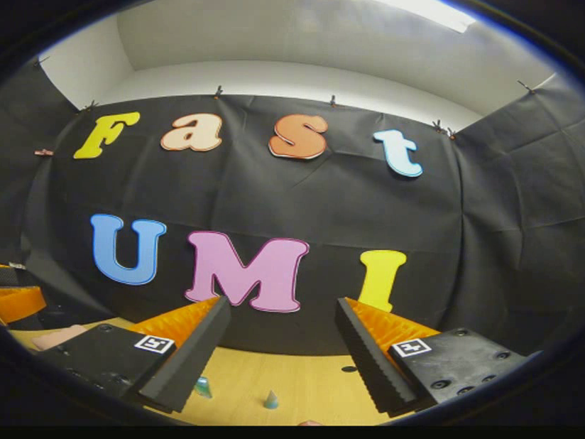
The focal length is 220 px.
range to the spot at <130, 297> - 24.1 inches
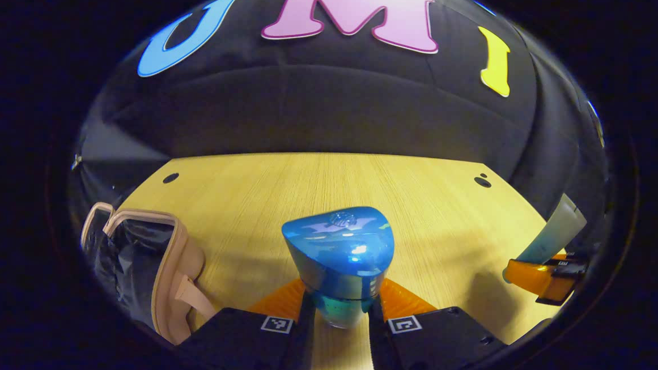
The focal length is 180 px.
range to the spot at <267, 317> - 2.6 inches
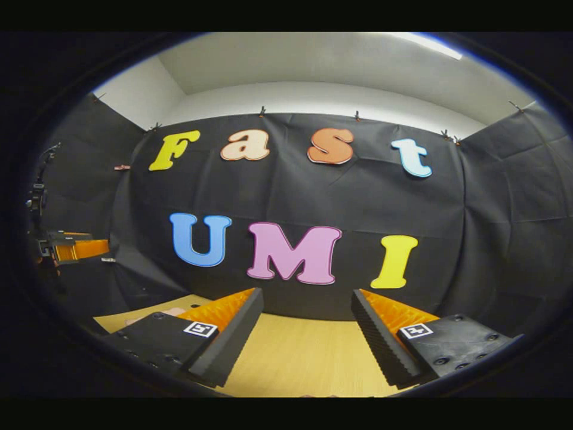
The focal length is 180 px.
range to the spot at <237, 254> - 30.7 inches
